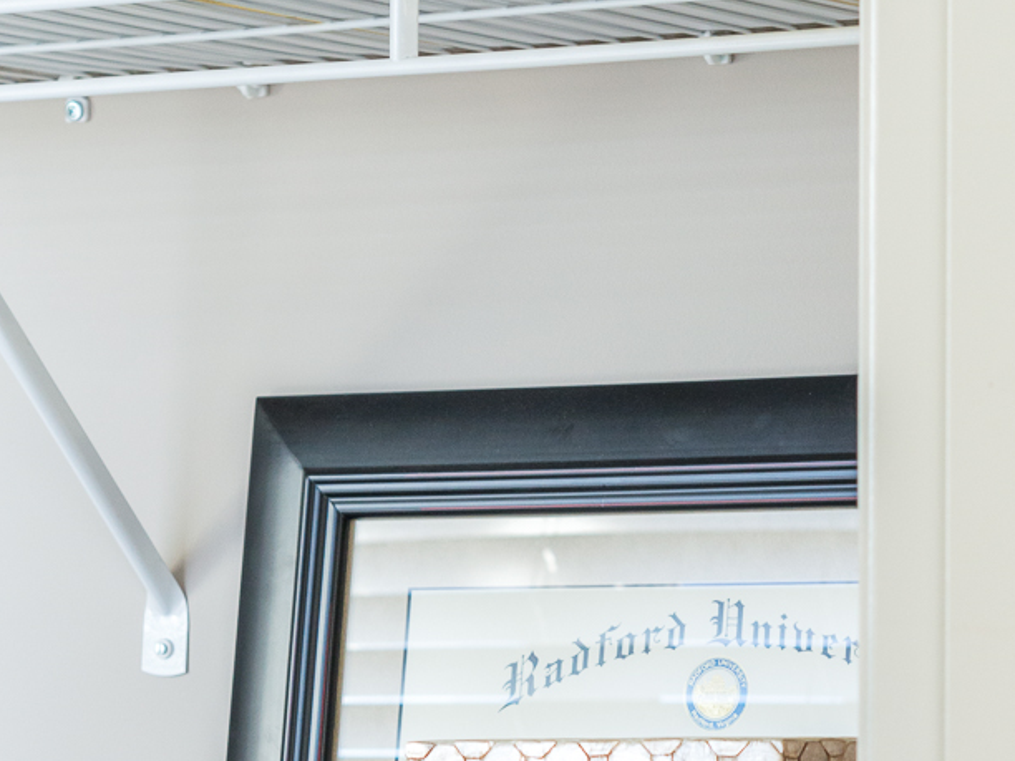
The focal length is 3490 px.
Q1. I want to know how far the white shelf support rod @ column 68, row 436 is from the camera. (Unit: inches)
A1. 77.0in.

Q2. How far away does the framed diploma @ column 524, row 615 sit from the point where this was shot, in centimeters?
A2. 190.8cm.

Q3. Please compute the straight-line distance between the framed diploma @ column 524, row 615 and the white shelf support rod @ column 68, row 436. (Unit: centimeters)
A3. 28.0cm.

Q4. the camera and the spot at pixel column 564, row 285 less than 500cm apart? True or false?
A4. True.

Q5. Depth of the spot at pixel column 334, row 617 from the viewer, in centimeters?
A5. 194.8cm.

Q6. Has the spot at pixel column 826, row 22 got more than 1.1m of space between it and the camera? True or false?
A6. True.

